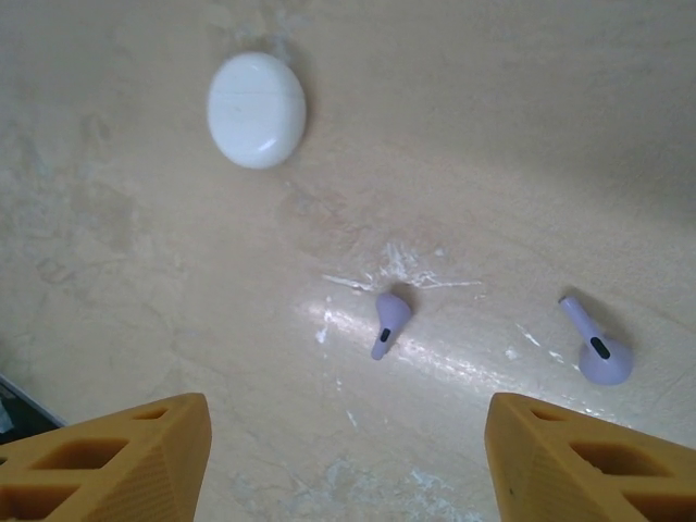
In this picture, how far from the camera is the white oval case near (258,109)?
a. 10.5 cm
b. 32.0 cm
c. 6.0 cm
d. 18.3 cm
d.
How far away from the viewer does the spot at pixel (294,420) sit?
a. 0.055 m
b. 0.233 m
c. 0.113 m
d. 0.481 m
b.
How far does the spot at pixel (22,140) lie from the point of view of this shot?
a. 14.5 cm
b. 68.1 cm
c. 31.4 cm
c.
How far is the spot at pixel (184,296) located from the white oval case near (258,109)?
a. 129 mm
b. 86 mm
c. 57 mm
a.
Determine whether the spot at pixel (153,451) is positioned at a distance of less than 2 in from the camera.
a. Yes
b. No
b.
